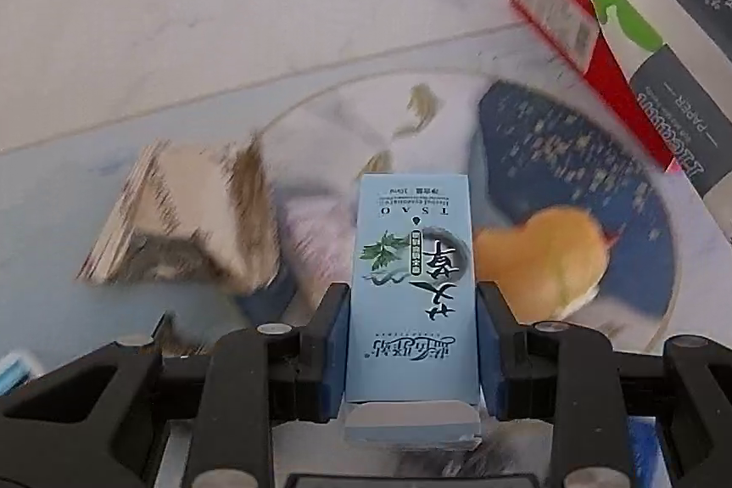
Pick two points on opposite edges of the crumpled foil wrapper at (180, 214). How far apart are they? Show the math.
Real size ≈ 6.4 cm
Edge pixels: (180, 144), (180, 282)
Size in pixels = 282 - 144 = 138 px
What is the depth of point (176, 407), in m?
0.090
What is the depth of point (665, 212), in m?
0.333
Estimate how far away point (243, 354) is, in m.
0.092
